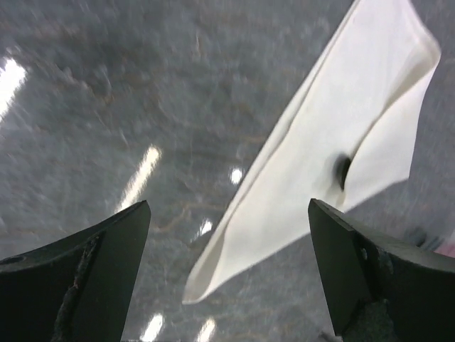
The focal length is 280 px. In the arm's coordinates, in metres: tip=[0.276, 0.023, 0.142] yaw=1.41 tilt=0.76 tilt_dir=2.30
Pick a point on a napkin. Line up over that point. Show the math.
Napkin: pixel (354, 108)
Going straight down, the gripper lands at: (155, 153)
Gap right in the picture ≈ 0.282 m
Gap up in the picture ≈ 0.027 m
Picture right, in the arm's axes = (cos(yaw), sin(yaw)) = (cos(1.41), sin(1.41)) = (0.160, 0.987)
Picture up, in the arm's axes = (-sin(yaw), cos(yaw)) = (-0.987, 0.160)
Move = gap right × picture right + gap up × picture up = 0.282 × (0.160, 0.987) + 0.027 × (-0.987, 0.160) = (0.018, 0.283) m
New position = tip + move = (0.276, 0.023) + (0.018, 0.283) = (0.294, 0.306) m
Distance to move = √(0.018² + 0.283²) = 0.284 m
Lined up to begin with (within 0.02 m)? 0.284 ≥ 0.02, so no
